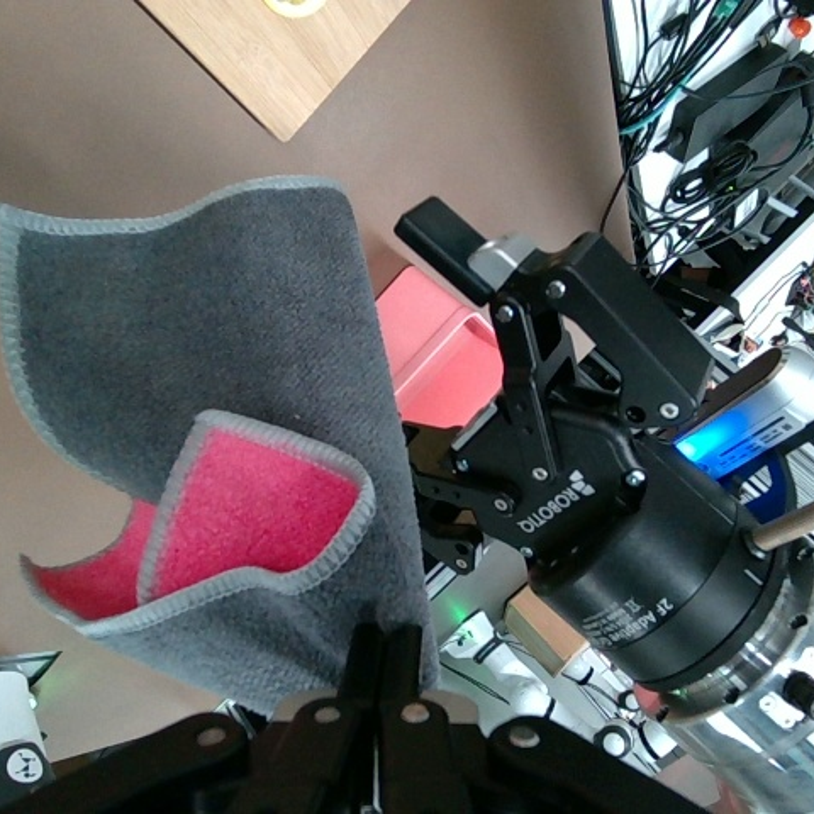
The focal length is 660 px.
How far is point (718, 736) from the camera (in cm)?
25.7
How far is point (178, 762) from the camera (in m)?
0.102
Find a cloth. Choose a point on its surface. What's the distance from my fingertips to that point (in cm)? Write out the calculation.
Where the fingertips would meet: at (386, 662), depth ≈ 16.4 cm
Cloth: at (228, 306), depth ≈ 17.3 cm
Forward = object depth - fingertip depth = 17.3 - 16.4 = 0.9 cm
Right of the fingertips ≈ -4.2 cm
Down from the fingertips ≈ -9.1 cm
Total distance = √(forward² + right² + down²) = √(0.9² + (-4.2)² + (-9.1)²) = 10.1 cm
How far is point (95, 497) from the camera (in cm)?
64.1
